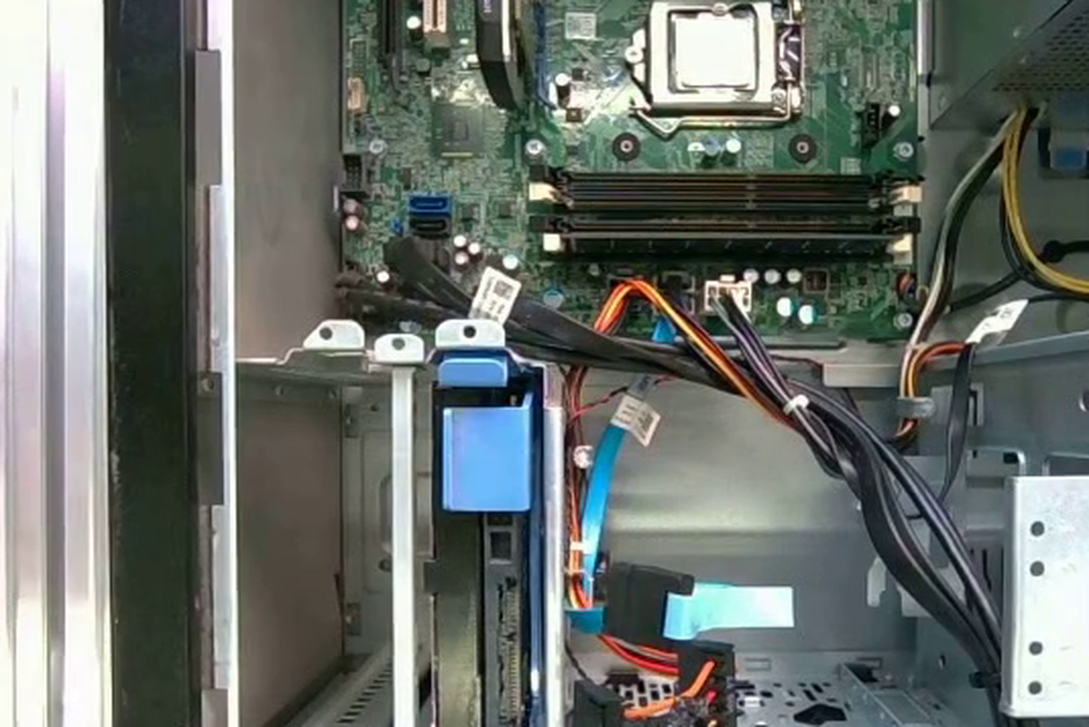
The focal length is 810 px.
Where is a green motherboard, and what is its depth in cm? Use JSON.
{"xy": [825, 5], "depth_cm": 34.0}
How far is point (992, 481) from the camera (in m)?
0.274
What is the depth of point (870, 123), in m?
0.340
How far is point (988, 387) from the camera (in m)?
0.279
